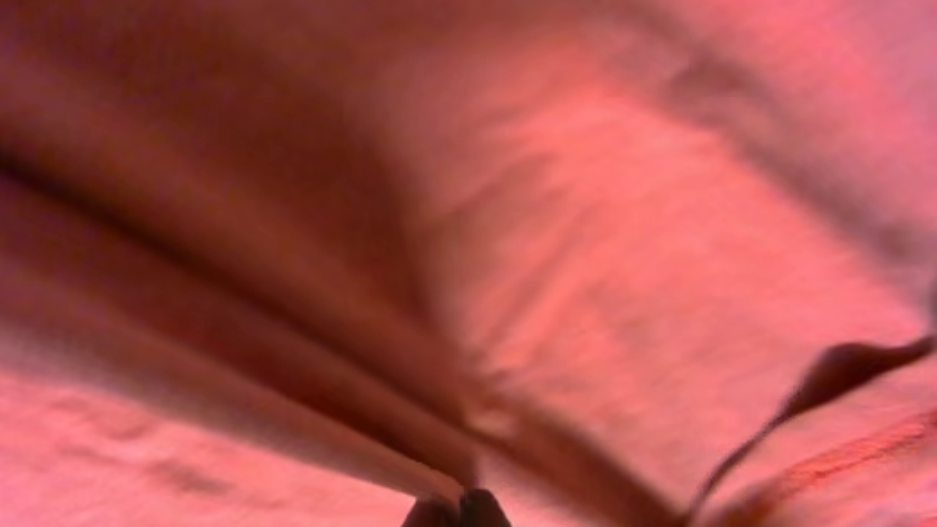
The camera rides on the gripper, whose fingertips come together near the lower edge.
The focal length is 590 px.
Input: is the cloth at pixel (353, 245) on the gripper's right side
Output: Nope.
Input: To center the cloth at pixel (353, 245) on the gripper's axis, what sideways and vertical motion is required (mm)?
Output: Left: 16 millimetres and up: 41 millimetres.
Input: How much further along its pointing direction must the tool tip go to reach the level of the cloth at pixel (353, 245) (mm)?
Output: 15 millimetres.
